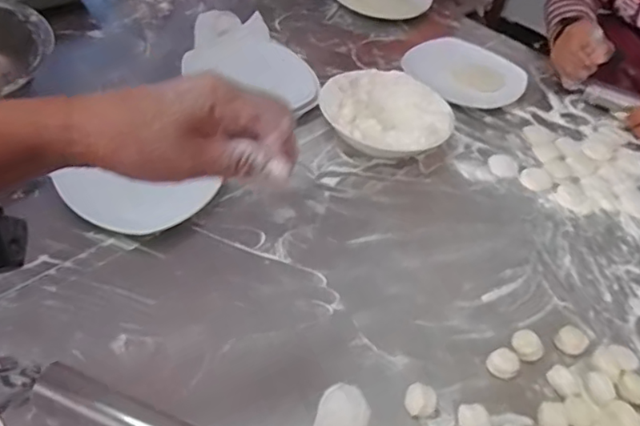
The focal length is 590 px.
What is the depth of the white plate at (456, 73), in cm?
91.6
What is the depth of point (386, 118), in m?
0.743
